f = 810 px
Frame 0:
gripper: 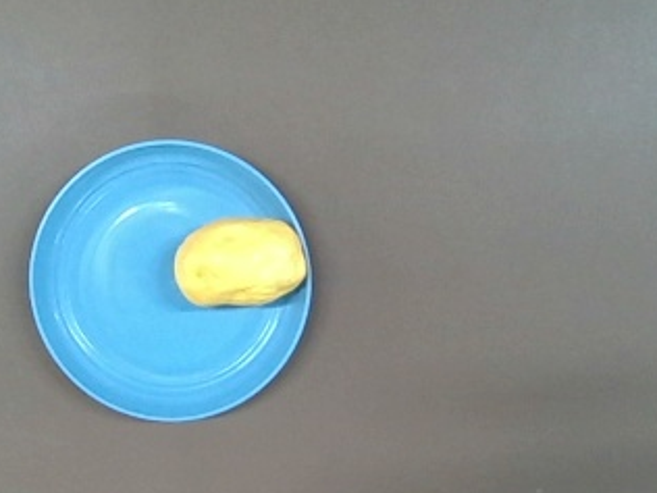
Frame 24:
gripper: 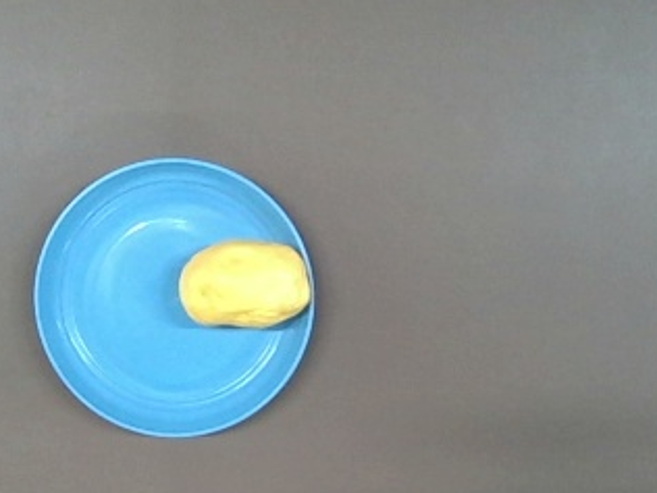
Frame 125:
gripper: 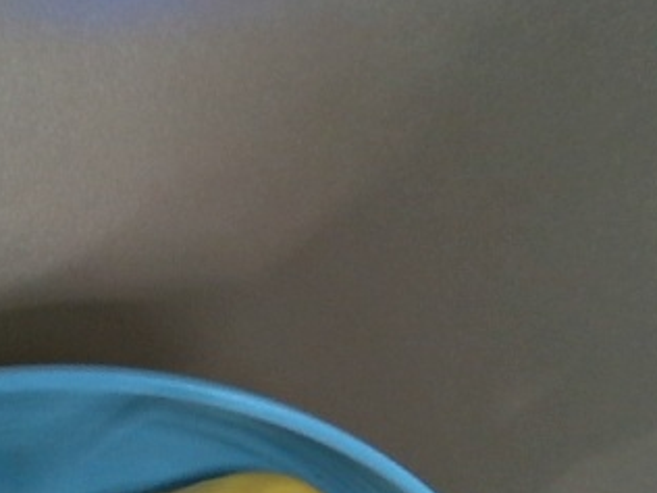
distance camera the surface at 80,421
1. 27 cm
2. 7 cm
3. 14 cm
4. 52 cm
3
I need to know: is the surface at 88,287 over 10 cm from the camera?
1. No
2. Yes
2
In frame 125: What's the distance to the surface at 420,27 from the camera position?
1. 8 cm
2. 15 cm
2
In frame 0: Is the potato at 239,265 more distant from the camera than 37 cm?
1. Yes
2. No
1
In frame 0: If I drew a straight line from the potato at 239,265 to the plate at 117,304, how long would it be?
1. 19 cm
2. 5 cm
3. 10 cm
3
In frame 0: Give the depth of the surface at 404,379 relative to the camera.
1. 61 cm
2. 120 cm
1
